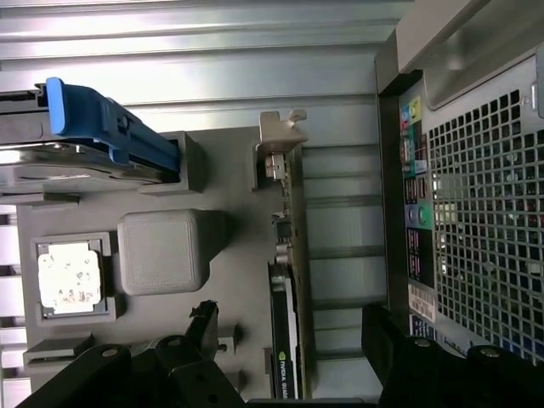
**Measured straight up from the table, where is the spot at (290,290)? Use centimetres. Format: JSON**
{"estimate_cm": 8.2}

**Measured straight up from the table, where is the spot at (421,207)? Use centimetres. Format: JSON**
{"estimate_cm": 4.3}

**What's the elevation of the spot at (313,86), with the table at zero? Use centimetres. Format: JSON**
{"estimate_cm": 0.0}

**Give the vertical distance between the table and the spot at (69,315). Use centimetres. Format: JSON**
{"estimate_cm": 1.9}

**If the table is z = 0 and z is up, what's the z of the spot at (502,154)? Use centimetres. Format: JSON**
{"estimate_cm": 12.0}

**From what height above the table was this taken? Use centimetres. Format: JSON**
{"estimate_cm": 26.1}

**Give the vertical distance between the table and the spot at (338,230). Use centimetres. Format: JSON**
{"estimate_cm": 0.0}

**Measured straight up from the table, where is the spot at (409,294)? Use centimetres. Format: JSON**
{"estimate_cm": 1.9}

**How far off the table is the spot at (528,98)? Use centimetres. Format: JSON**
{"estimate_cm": 13.6}

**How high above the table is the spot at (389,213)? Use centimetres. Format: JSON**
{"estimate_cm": 1.8}

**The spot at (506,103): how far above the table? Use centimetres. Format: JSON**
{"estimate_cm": 12.1}

